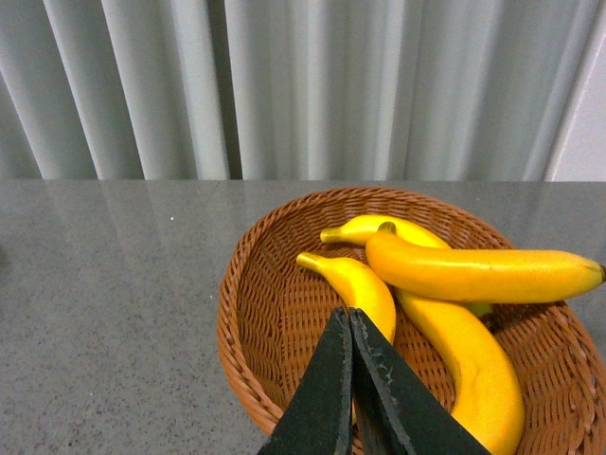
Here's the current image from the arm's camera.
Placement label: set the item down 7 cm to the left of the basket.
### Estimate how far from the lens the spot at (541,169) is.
64.3 cm

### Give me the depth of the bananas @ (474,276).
28.6 cm

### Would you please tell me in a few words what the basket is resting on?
A grey speckled surface

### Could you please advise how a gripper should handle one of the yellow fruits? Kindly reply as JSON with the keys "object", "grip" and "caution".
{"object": "banana", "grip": "close gently around the middle", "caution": "avoid squeezing hard, as it may bruise"}

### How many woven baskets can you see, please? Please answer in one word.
One

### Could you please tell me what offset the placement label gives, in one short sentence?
The label gives an offset of 7 cm.

